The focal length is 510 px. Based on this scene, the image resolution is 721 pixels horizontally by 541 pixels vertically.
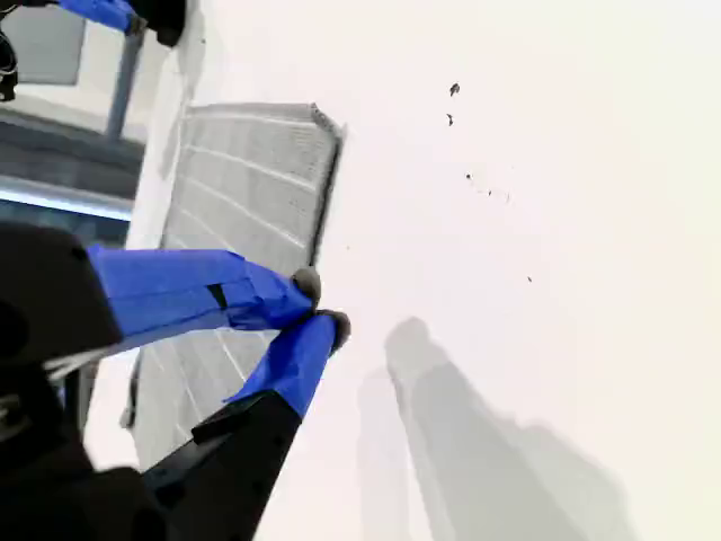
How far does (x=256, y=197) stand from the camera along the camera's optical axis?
27.7 cm

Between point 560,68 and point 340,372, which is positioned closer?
point 560,68

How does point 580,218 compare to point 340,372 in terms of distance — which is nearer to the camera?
point 580,218

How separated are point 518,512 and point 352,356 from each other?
77 mm

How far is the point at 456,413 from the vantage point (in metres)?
0.13

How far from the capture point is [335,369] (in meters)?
0.18

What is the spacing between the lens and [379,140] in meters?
0.18

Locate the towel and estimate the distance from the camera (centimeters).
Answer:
(237, 192), 30.9 centimeters

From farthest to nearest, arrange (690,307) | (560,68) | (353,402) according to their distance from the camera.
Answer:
(353,402) → (560,68) → (690,307)

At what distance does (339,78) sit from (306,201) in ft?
0.17

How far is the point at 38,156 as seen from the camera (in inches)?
65.00

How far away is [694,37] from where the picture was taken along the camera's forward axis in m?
0.09

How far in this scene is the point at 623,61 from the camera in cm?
10.5

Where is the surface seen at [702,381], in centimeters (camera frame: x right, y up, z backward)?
(5.6, -1.9, -8.5)

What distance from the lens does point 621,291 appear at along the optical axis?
0.322 feet

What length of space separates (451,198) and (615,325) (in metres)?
0.06

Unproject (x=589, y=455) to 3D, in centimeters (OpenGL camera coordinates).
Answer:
(4.4, -3.6, -9.9)
